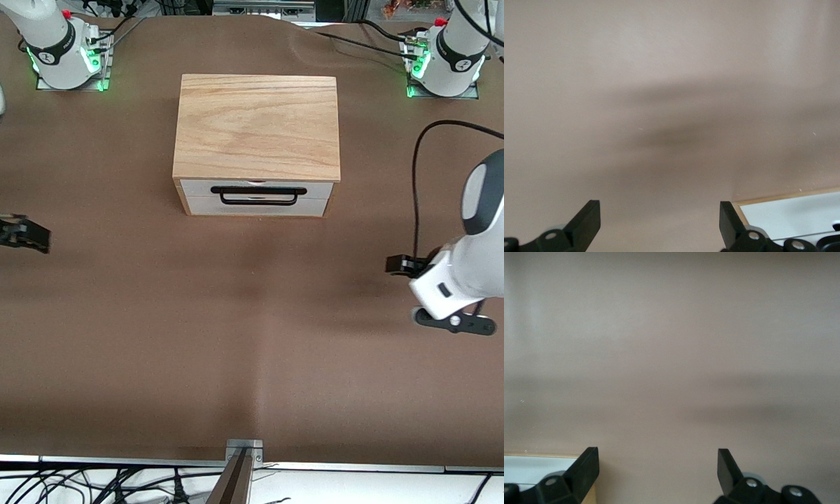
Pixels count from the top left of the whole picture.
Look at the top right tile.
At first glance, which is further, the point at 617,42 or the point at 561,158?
the point at 561,158

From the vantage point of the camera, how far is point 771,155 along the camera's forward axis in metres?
0.432

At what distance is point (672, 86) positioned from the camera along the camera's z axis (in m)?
0.366

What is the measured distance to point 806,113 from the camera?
40.7 centimetres

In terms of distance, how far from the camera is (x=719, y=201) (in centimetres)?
45.9

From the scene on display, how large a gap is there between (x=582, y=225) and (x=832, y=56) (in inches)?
18.50

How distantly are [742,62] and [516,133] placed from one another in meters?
0.431

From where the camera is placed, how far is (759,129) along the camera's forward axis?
410 millimetres

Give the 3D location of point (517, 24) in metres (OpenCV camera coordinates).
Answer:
(-0.245, -0.163, 0.317)

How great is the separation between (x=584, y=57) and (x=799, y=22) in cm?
37.5

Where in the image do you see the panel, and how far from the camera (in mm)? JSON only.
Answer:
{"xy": [797, 215], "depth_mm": 413}

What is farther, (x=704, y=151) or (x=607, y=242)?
(x=607, y=242)

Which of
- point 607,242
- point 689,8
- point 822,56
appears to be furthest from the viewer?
point 607,242

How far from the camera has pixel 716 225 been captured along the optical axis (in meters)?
0.476

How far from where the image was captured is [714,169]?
1.419 feet

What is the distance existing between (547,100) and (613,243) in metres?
0.345

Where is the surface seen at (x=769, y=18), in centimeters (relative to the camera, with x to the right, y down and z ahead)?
(16.3, -18.5, 34.2)

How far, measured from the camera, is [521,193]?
0.409 meters
